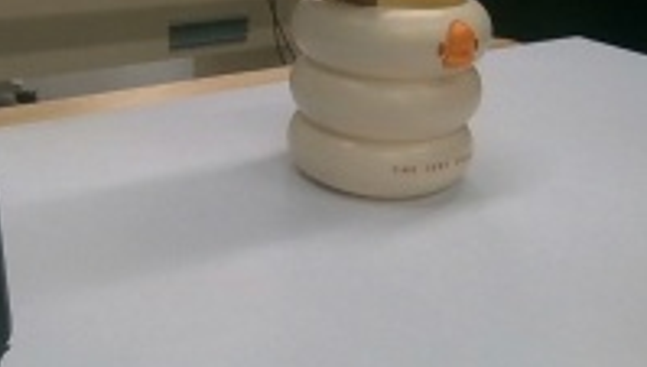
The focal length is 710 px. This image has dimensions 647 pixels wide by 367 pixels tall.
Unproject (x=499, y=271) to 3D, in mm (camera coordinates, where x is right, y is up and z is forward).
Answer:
(77, -39, 323)

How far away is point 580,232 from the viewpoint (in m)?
0.36

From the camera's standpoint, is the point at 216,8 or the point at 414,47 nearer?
the point at 414,47

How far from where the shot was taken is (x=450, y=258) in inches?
12.98

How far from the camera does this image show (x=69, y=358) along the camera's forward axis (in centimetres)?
24.3

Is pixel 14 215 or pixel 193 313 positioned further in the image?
pixel 14 215

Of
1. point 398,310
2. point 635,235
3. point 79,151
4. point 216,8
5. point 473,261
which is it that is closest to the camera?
point 398,310

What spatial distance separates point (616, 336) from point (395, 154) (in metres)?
0.13

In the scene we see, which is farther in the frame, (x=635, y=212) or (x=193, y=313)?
(x=635, y=212)

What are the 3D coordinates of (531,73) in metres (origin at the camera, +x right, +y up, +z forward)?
(0.177, 0.095, 0.621)

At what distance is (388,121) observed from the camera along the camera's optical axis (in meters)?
0.35

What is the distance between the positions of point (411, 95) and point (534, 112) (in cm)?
20.8

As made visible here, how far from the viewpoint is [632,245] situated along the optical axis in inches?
13.95

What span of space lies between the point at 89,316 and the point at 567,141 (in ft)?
1.10

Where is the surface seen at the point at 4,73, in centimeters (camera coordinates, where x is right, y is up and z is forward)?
(-67.3, 23.3, 142.6)

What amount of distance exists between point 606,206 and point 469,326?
0.15 m

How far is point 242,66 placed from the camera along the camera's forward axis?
1.74 meters

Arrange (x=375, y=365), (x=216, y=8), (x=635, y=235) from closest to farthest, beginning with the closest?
1. (x=375, y=365)
2. (x=635, y=235)
3. (x=216, y=8)

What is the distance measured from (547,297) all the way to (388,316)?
0.237 ft

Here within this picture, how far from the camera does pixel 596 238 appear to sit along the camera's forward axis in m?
0.36

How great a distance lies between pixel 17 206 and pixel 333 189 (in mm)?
164

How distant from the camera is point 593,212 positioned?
383 millimetres

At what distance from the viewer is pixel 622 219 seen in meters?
0.38
